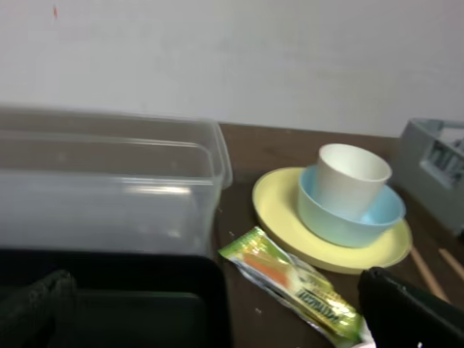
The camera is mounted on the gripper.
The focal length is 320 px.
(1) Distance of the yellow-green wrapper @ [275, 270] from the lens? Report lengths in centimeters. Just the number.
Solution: 30.4
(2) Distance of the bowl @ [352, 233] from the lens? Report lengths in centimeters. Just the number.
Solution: 32.9
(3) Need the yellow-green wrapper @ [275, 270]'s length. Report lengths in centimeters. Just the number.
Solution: 13.5
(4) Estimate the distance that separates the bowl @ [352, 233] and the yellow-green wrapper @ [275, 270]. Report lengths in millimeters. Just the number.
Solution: 95
